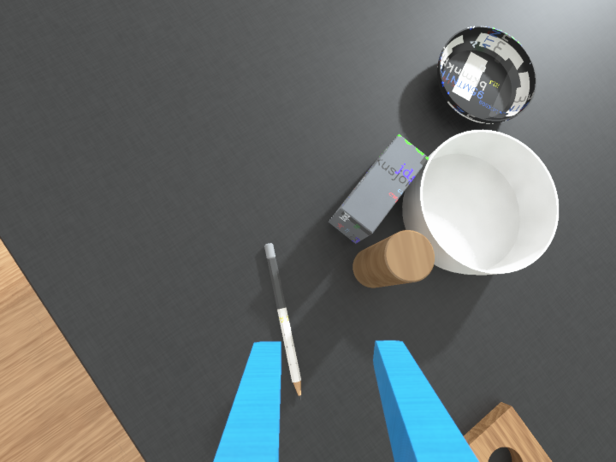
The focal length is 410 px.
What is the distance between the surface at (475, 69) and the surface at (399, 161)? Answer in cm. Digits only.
15
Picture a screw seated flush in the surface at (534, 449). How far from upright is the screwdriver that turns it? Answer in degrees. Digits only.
0
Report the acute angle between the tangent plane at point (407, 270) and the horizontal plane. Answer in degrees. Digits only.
0
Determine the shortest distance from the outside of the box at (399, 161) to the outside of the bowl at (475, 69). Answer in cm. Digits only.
7
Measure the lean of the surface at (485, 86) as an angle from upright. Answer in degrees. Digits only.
90
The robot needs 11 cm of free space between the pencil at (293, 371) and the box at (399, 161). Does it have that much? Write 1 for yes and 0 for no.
0
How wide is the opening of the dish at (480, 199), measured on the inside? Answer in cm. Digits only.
11
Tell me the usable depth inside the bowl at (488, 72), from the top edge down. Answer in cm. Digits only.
2
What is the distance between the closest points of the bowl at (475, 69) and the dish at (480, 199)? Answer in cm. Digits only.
2
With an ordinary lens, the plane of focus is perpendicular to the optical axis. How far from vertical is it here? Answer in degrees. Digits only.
77
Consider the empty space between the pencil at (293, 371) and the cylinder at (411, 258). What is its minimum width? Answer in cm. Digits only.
6
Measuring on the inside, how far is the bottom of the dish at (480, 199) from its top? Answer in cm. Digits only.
4
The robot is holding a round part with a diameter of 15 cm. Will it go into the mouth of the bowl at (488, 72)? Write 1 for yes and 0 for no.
0
